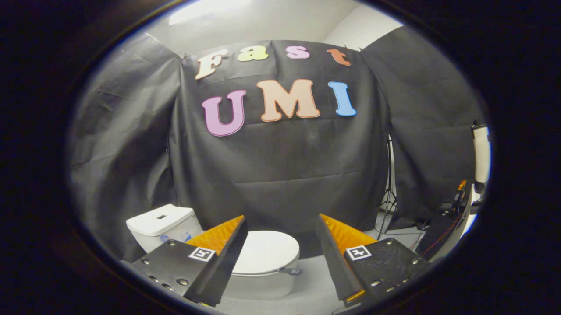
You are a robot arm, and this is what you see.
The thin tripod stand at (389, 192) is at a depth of 90cm.
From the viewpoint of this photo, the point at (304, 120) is 83cm away.
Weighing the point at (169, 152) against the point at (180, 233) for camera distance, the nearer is the point at (180, 233).
